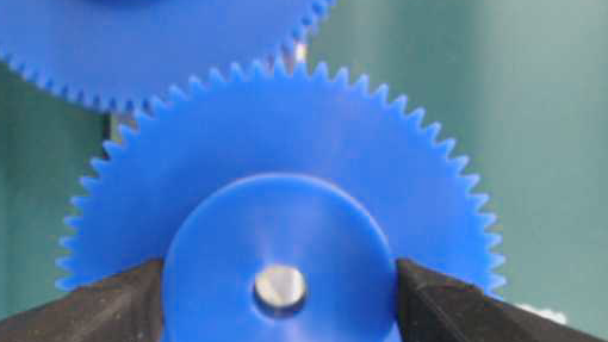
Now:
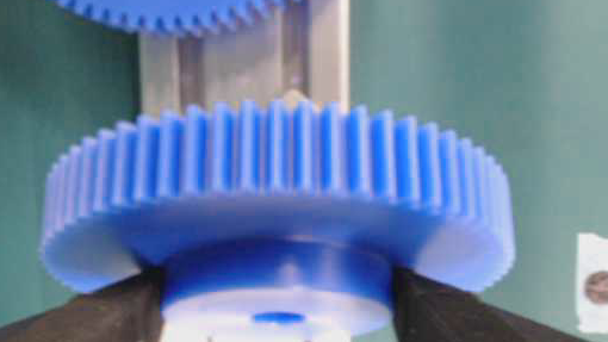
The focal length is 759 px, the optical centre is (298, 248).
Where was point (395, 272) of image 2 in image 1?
moved
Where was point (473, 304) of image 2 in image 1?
on the gripper
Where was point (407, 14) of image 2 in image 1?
hidden
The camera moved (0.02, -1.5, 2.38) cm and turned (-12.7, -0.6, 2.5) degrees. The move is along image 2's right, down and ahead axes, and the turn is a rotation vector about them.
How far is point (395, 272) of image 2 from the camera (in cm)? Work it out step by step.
Same point in image 1: it moved, so can't triangulate
Estimated depth ≈ 15.1 cm
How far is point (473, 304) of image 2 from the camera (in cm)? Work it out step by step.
Same point in image 1: it moves with the camera, so can't triangulate
Estimated depth ≈ 13.2 cm
